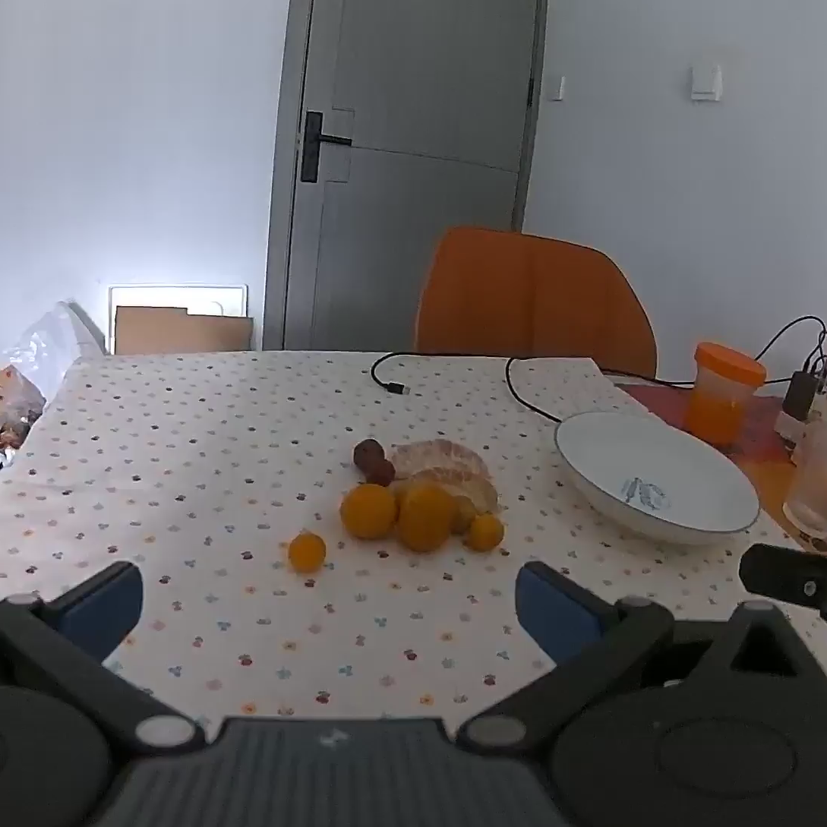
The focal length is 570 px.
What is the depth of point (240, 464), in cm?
45.6
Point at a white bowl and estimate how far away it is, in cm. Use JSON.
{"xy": [648, 475], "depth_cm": 48.5}
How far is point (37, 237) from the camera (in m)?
1.603
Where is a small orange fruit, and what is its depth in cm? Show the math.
Pixel: (369, 509)
Endpoints: (340, 508), (396, 515)
Size in the image = √((396 − 340)² + (515 − 508)²) = 56 px
Physical size ≈ 3.8 cm
Depth = focal length × physical size / size in the image = 570 × 3.8 / 56 = 38.7 cm
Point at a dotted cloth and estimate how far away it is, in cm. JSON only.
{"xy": [187, 468], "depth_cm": 44.3}
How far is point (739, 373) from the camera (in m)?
0.542
